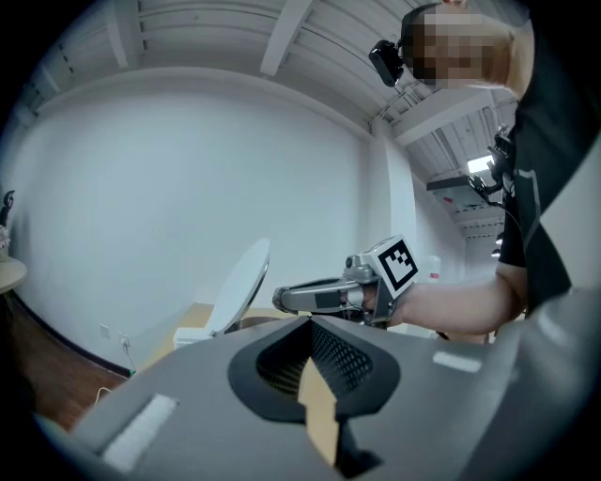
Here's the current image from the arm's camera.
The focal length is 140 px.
(1) Give the depth of the point at (x=329, y=178) relative to the camera. Use metres. Just the number.
Solution: 1.103
(2) Give the depth of the point at (x=184, y=193) relative to the camera. Use metres. Just the number.
Solution: 0.693
(3) Give the depth of the point at (x=381, y=162) relative to the camera. Use metres. Just the number.
Solution: 1.179
